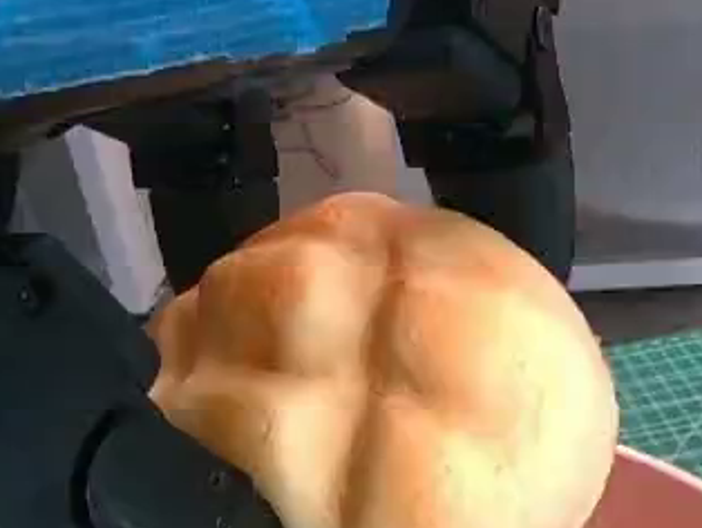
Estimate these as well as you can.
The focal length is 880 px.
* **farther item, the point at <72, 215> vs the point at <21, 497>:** point at <72, 215>
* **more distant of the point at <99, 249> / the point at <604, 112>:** point at <99, 249>
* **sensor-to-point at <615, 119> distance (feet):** 3.3
